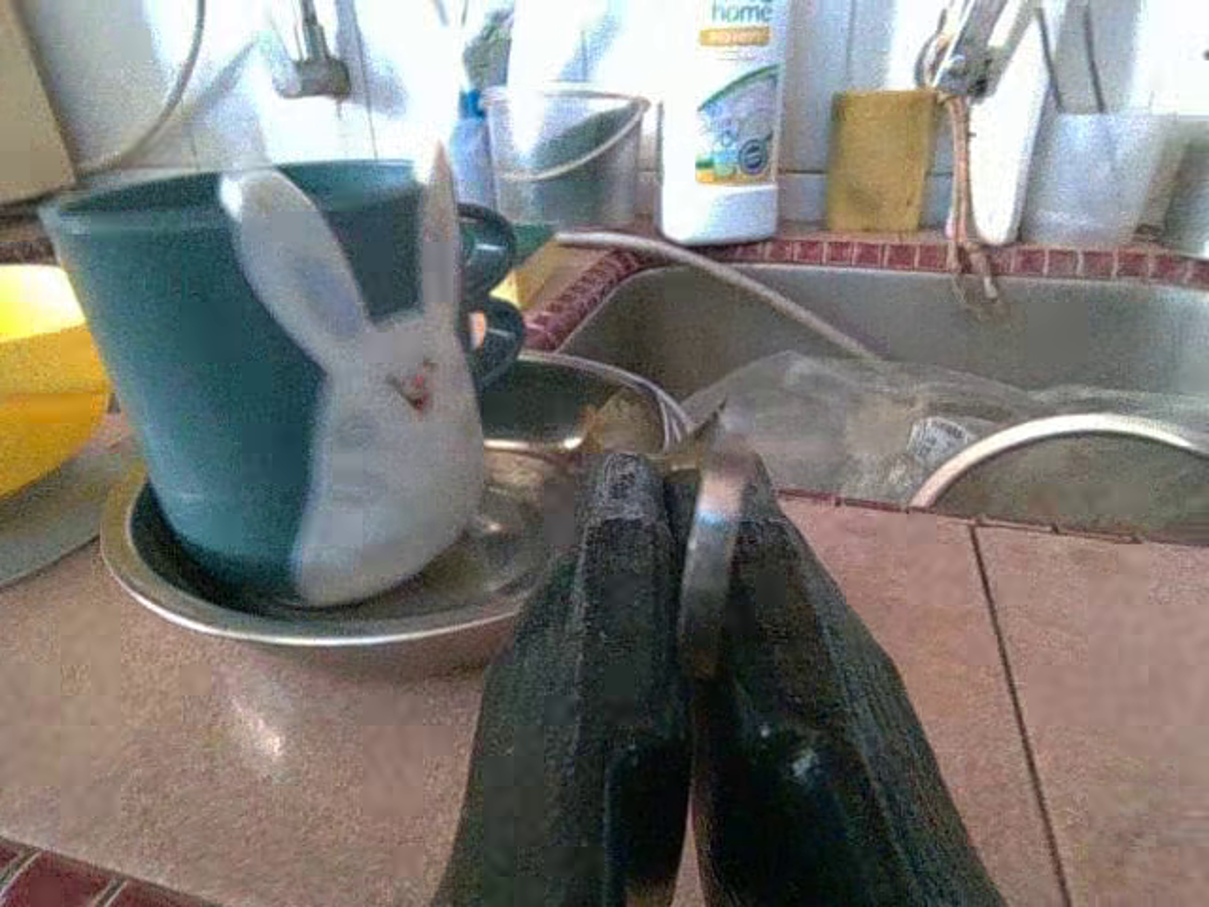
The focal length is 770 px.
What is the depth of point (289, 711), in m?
0.160
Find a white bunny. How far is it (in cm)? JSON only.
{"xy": [397, 444], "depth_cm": 16.3}
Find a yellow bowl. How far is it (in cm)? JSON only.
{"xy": [51, 376], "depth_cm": 18.4}
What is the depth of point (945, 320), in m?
0.497
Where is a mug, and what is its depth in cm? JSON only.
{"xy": [308, 433], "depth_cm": 15.0}
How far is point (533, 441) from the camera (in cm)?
24.2
